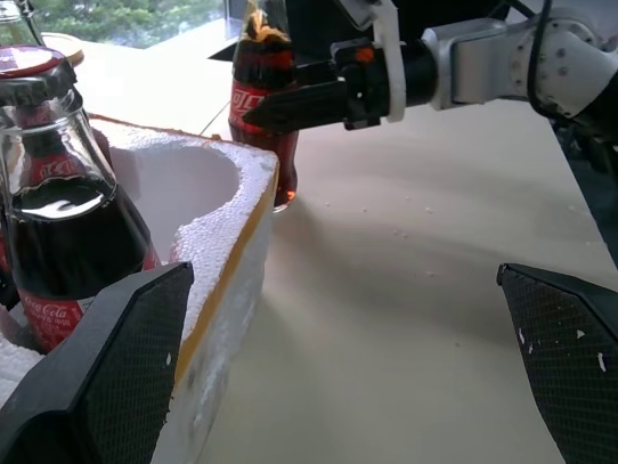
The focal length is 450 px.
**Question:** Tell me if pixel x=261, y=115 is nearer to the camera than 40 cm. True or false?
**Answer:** True

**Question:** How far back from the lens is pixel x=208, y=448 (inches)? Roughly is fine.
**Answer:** It's 8 in away.

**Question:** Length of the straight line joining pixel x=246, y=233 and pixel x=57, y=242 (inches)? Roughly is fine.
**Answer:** About 3 in.

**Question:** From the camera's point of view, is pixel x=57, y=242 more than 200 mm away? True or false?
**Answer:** False

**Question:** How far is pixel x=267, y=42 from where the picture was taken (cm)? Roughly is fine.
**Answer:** Around 29 cm.

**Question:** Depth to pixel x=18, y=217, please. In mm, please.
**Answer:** Close to 135 mm.

